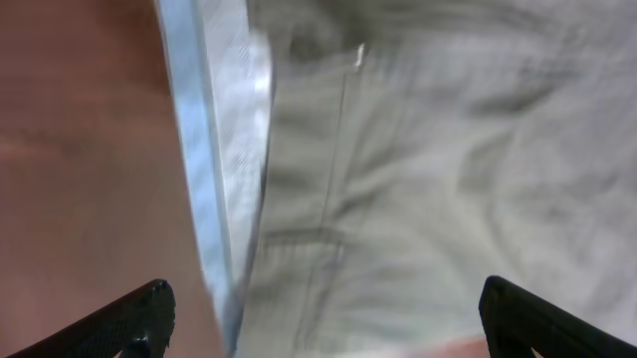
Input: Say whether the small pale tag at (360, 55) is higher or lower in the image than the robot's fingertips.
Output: The small pale tag at (360, 55) is higher in the image.
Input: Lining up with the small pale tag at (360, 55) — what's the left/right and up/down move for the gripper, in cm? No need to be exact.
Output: 2 centimeters to the right and 6 centimeters up to line up with the small pale tag at (360, 55).
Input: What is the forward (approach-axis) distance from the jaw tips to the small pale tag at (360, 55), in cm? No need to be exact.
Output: The small pale tag at (360, 55): 11 centimeters.
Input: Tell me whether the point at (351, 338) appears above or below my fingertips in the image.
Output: In the image, the point at (351, 338) is below the fingertips.
